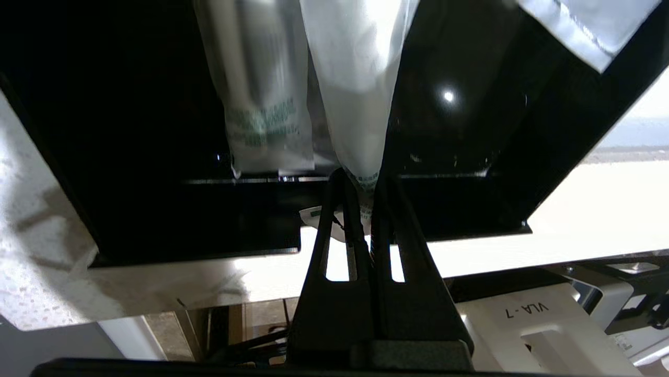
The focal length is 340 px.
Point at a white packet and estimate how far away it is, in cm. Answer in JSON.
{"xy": [252, 29], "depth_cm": 10.6}
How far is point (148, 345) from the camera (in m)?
0.721
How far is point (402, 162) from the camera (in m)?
0.189
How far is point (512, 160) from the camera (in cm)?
19.0
